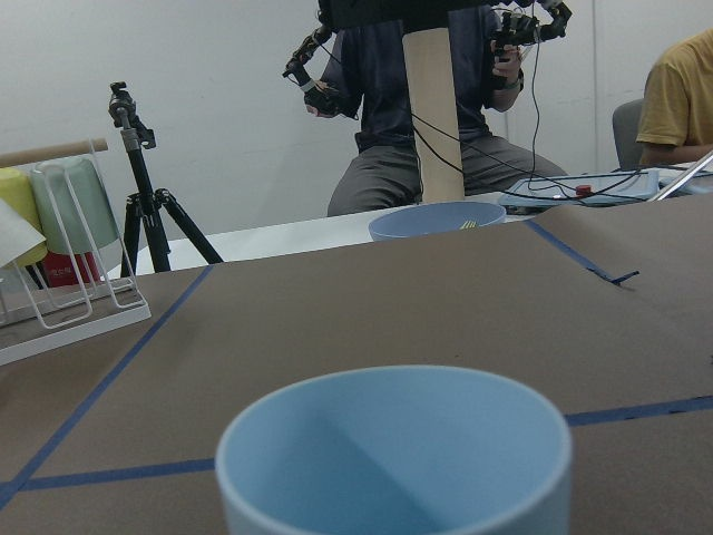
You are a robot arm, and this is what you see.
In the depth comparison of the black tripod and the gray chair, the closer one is the black tripod.
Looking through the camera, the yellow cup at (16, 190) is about 47.3 centimetres away.
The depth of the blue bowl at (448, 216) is 82.5 centimetres.
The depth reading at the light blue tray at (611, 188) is 102.9 centimetres.
